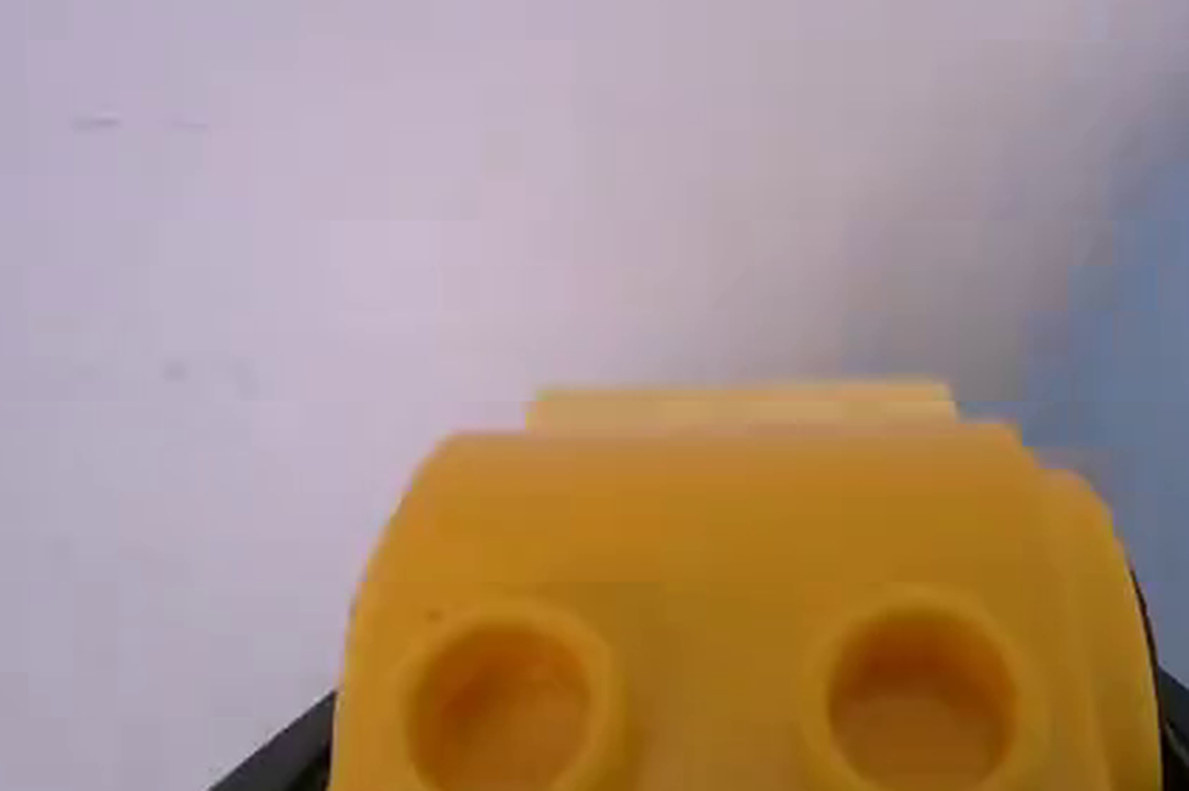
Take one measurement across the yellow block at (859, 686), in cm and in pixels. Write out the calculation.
Real size ≈ 4.9 cm
Opposite edges: (343, 686), (1153, 686)
Size in the image = 1153 - 343 = 810 px
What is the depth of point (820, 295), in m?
0.159
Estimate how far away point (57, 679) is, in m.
0.151
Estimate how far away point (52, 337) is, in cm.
15.5
